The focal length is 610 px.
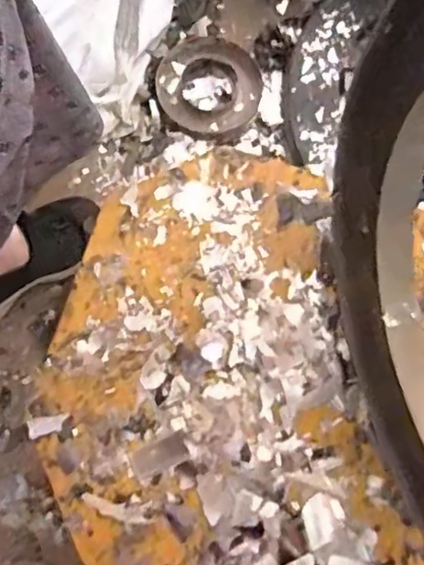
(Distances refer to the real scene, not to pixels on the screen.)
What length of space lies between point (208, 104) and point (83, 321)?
428mm

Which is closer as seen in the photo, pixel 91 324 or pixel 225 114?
pixel 91 324

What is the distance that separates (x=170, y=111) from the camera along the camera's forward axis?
2.653ft

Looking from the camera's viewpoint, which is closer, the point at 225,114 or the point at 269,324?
the point at 269,324

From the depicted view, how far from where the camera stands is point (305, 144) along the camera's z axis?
80.4 cm

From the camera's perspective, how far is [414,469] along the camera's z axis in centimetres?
52.4

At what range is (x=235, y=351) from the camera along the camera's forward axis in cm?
53.7

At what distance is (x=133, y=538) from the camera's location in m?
0.525

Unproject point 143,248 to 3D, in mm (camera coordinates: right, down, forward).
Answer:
(-61, -31, 540)

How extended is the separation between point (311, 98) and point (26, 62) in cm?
50.5

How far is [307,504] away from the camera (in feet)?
1.745

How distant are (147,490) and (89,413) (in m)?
0.074

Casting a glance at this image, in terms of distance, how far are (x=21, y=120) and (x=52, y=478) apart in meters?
0.295

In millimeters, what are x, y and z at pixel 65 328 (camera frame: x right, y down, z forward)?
(-127, 39, 533)

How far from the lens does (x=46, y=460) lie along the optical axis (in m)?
0.526

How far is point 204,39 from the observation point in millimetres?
840

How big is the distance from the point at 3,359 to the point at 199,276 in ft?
1.255

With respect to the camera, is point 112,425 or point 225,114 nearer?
point 112,425

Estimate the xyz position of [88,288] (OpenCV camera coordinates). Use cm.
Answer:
(-10.8, 0.5, 53.6)

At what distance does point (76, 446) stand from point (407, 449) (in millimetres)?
263

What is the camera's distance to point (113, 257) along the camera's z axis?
537 mm
